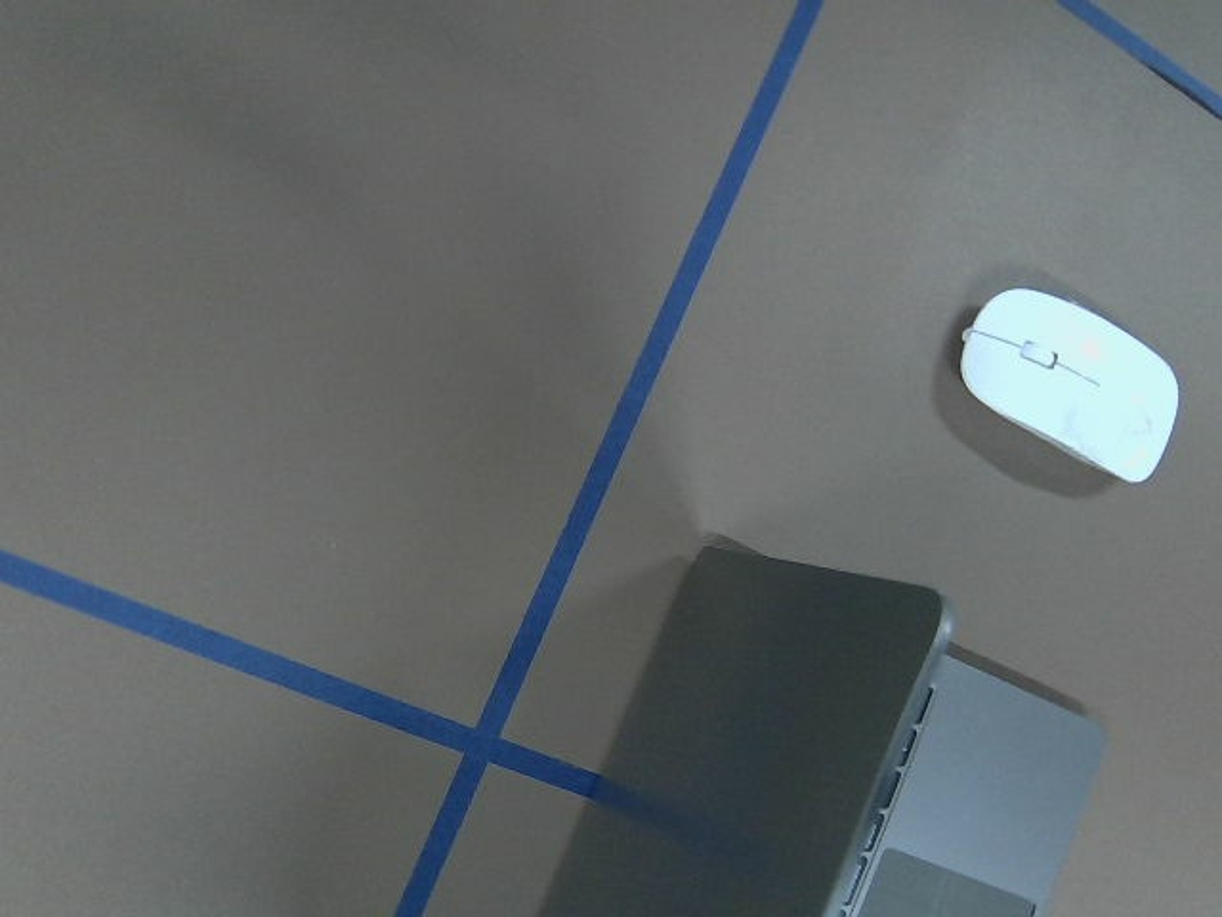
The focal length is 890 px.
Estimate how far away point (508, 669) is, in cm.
34.4
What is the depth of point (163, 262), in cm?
31.3
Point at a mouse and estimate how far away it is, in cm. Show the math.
Pixel: (1045, 362)
Opposite edges: (973, 322), (1170, 432)
Span in pixels = √((1170 - 973)² + (432 - 322)²) = 226 px
Actual span ≈ 10.5 cm
Depth = focal length · actual span / span in pixels = 890 · 10.5 / 226 = 41.3 cm
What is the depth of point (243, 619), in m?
0.321
